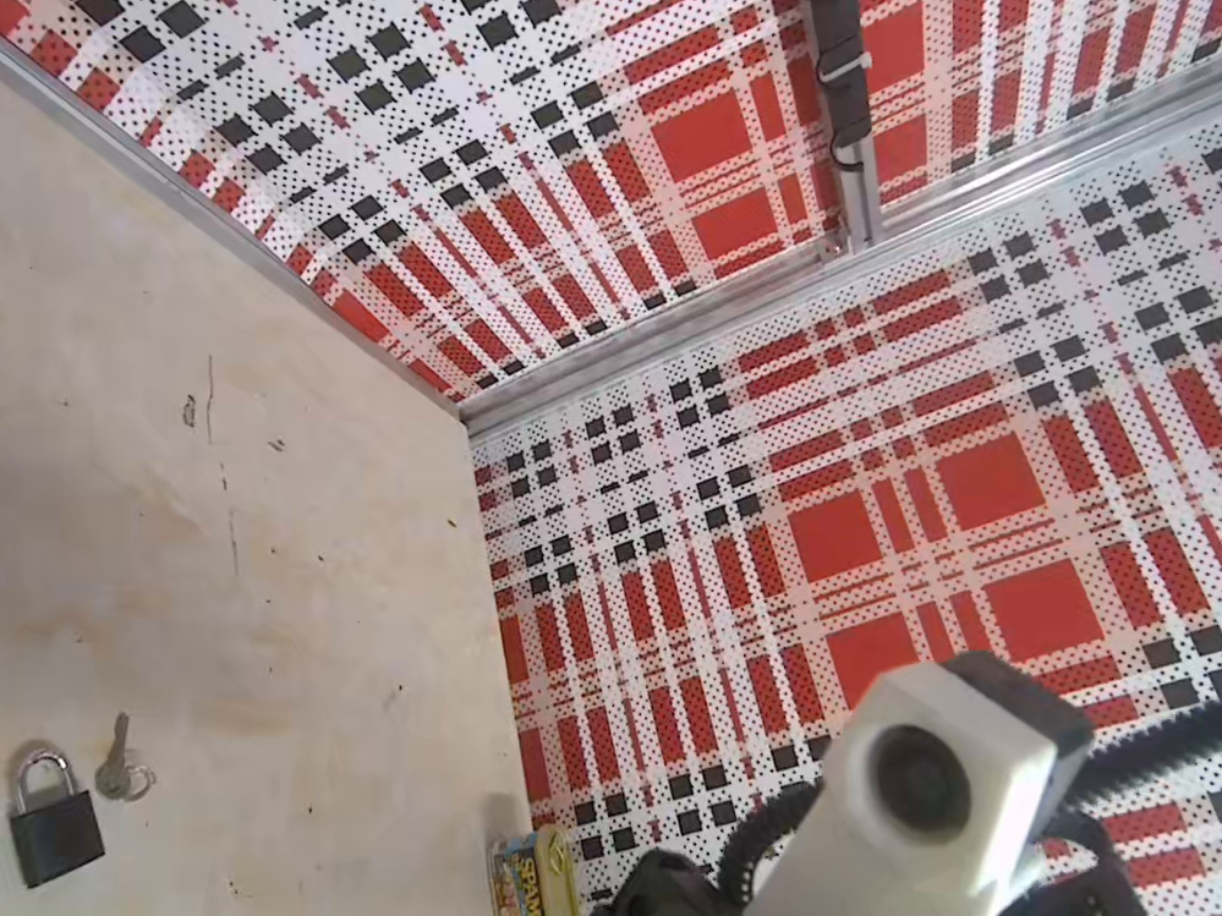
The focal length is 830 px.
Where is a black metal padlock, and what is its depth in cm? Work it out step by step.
Pixel: (59, 842)
Endpoints: (33, 747), (66, 872)
Size in pixels = sqrt((66 - 33)**2 + (872 - 747)**2) = 129 px
Actual size ~ 5.2 cm
Depth = focal length * actual size / size in pixels = 830 * 5.2 / 129 = 33.5 cm
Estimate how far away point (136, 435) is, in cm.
47.0
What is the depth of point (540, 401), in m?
0.927
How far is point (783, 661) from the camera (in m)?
0.771
